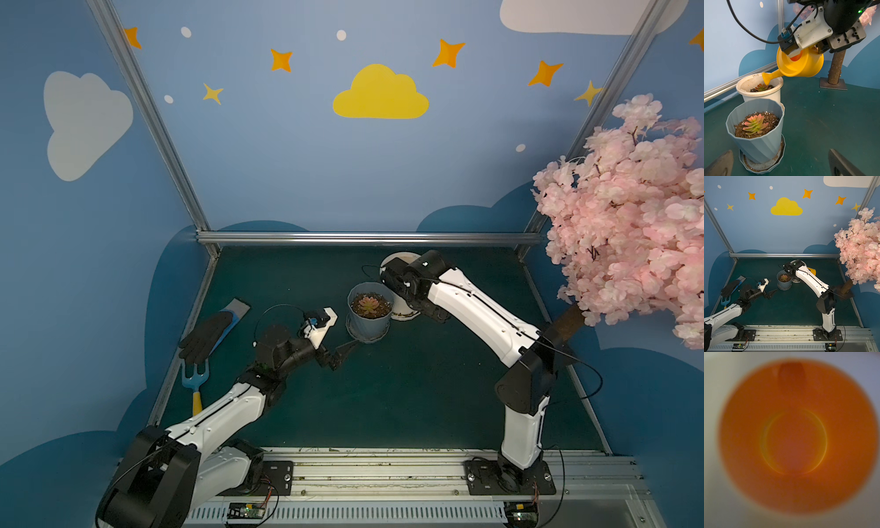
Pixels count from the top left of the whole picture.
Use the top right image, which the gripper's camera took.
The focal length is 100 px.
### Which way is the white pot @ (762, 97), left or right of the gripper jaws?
I'm going with left.

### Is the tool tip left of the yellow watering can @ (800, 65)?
yes

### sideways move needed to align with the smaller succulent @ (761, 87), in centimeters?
Just about 6.9 cm left.

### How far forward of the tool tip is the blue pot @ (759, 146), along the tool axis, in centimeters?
Approximately 6.9 cm.

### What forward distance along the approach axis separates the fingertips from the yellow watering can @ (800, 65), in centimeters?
The yellow watering can @ (800, 65): 17.7 cm.

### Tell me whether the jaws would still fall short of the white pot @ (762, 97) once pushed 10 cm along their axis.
yes

